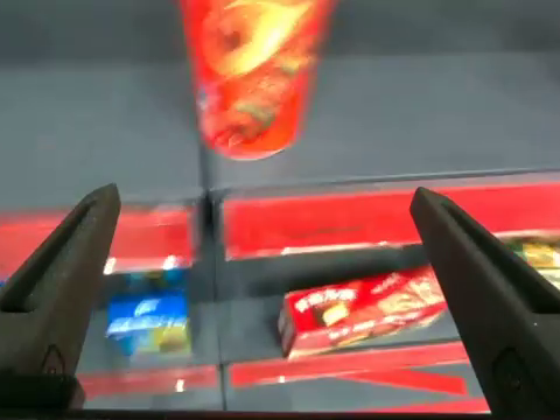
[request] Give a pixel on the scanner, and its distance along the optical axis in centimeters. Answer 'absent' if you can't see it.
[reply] absent
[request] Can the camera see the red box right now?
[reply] Yes.
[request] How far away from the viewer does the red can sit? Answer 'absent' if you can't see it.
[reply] About 19.6 cm.
